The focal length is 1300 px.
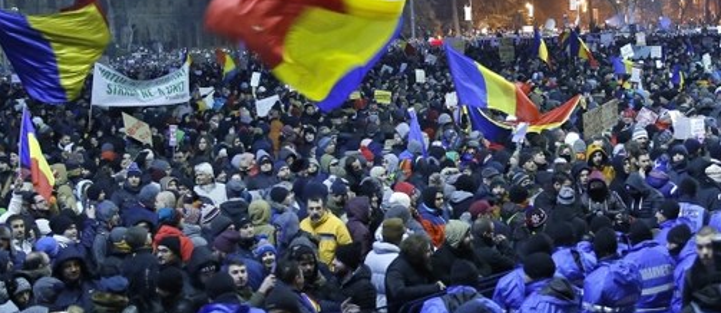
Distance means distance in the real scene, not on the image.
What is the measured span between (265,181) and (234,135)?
5.76m

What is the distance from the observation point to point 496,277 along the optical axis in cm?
872

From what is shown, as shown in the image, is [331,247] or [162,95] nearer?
[331,247]

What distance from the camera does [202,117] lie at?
24164mm

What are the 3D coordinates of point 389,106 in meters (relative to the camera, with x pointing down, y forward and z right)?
(-0.95, 25.05, 0.55)

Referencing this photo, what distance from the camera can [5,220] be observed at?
1225cm

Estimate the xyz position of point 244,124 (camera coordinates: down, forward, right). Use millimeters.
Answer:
(-556, 22543, -1991)

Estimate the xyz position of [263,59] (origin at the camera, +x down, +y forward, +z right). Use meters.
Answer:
(-0.78, 10.50, -0.78)

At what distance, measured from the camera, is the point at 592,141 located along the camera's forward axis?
16.6 metres

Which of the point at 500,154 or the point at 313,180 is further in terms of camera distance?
the point at 500,154

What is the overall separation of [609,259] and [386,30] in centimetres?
352

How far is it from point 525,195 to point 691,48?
2927cm

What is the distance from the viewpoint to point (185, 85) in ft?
58.4

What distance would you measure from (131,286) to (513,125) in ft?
28.5

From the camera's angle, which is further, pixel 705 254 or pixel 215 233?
pixel 215 233

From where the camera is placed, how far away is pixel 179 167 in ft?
55.1

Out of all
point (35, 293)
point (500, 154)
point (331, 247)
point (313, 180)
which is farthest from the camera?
point (500, 154)

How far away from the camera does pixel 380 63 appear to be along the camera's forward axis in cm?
4161

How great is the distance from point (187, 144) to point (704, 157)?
10.0 metres

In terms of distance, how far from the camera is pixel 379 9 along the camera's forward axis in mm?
10672

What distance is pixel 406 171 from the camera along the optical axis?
593 inches

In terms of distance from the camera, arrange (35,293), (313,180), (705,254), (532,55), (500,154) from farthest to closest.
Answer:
(532,55) → (500,154) → (313,180) → (35,293) → (705,254)

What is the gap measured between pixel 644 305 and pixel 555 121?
7.65 m
